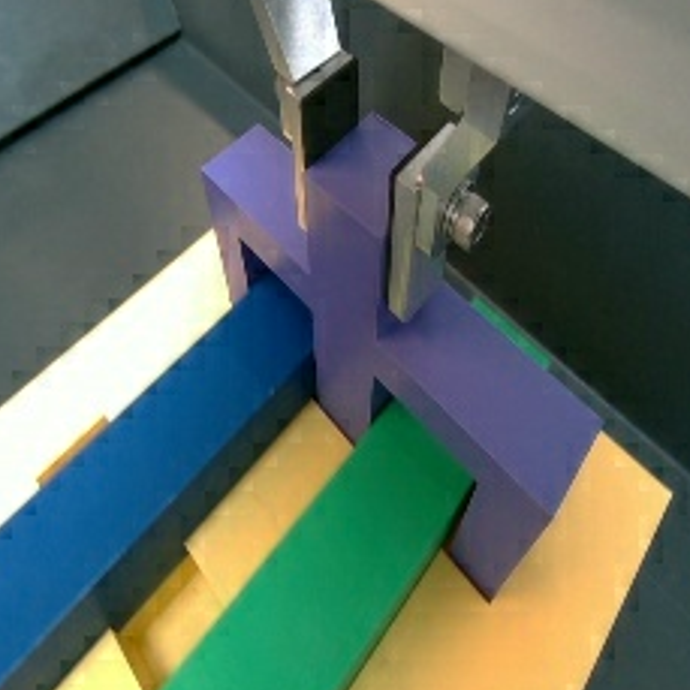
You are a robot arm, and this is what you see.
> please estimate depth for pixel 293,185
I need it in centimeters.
18.1cm
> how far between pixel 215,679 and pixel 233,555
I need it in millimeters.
44mm
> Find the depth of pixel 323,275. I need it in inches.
6.0in
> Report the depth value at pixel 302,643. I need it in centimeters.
14.5cm
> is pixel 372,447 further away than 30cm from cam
no
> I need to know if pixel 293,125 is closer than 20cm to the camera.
yes
